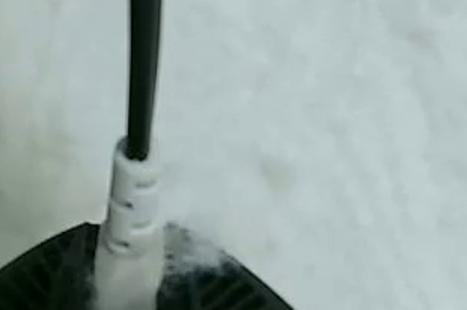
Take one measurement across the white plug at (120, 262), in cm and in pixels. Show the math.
Real size: about 1.3 cm
Opposite edges: (94, 262), (163, 262)
Size in pixels = 163 - 94 = 69 px
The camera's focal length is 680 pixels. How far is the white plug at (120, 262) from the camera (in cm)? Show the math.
Distance = focal length * real size / size in pixels = 680 * 1.3 / 69 = 12.8 cm
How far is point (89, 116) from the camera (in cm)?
17.5
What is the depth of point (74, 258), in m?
0.126
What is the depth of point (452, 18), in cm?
17.4
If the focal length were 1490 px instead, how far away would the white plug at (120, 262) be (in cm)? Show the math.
Distance = focal length * real size / size in pixels = 1490 * 1.3 / 69 = 28.1 cm
